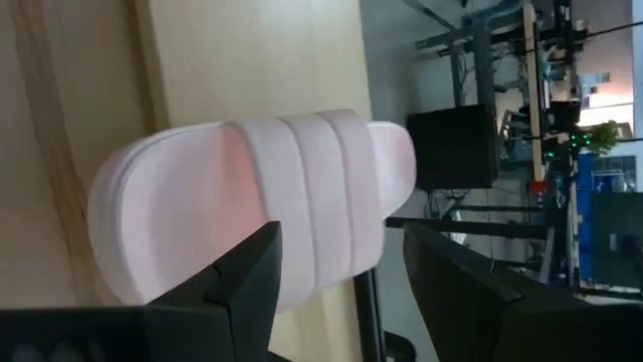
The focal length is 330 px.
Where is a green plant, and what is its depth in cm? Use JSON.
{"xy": [604, 134], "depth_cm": 218.3}
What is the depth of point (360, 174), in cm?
16.1
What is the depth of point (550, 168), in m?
2.532
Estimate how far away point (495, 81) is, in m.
2.472
